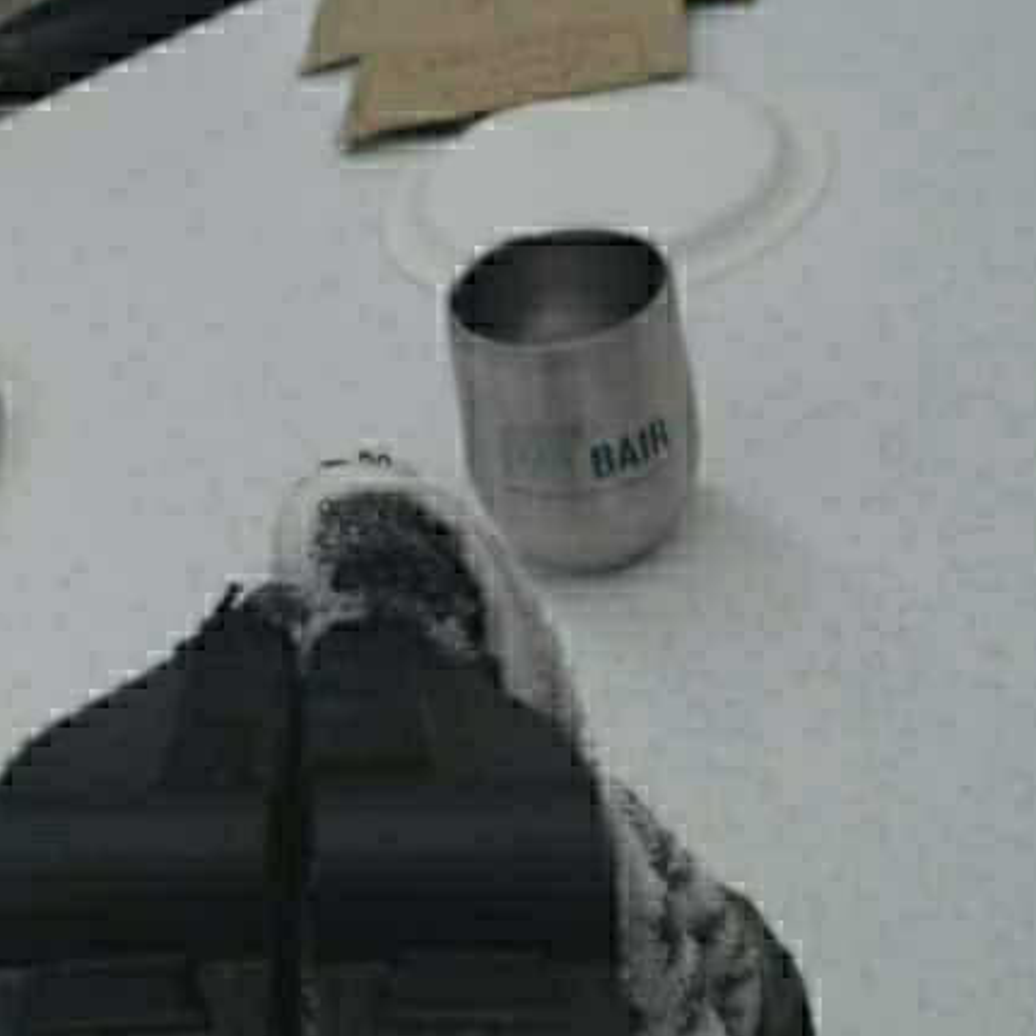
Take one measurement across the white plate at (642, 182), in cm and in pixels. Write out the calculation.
Real size ≈ 20.9 cm
Opposite edges: (398, 185), (824, 181)
Size in pixels = sqrt((824 - 398)^2 + (185 - 181)^2) = 426 px
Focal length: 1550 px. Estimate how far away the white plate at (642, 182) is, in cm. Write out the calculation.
Distance from the camera = focal length * real size / size in pixels = 1550 * 20.9 / 426 = 76.0 cm
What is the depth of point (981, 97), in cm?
72.5
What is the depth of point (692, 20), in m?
0.850
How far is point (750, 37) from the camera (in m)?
0.821
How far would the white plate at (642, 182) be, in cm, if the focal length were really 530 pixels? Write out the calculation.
Distance from the camera = focal length * real size / size in pixels = 530 * 20.9 / 426 = 26.0 cm
